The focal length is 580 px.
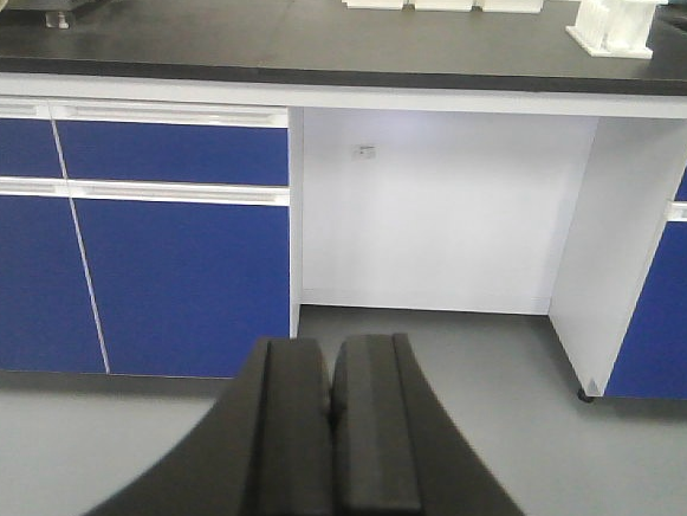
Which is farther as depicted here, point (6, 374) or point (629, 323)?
point (6, 374)

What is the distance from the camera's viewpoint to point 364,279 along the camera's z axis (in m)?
1.501

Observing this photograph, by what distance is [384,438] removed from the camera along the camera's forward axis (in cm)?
8.4

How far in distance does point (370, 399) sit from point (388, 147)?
1.258 m

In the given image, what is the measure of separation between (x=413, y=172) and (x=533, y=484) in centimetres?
68.2

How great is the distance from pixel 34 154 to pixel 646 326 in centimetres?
115.0

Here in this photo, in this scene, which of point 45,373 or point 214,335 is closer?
point 214,335

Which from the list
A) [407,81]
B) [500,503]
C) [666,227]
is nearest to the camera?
[500,503]

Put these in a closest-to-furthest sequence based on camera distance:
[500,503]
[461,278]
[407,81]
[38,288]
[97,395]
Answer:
[500,503], [407,81], [38,288], [97,395], [461,278]

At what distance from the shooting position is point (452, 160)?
1329mm

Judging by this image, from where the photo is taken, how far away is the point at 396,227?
1.421 m

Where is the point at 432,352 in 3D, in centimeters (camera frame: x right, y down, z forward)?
(21.0, 22.1, 140.0)

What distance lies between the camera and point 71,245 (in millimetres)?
1066

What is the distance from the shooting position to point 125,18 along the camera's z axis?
113.7 centimetres

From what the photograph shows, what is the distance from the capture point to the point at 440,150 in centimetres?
131.7

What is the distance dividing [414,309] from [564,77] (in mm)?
781

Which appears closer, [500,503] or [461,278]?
[500,503]

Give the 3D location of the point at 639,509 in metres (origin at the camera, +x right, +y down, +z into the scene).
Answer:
(0.522, 0.444, 1.076)

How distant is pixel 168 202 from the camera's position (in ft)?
3.357

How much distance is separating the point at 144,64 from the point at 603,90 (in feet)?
2.315

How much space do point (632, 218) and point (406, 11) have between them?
0.647m

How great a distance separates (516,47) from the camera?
105.2cm

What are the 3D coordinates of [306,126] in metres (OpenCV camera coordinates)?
(-0.080, -0.294, 1.288)
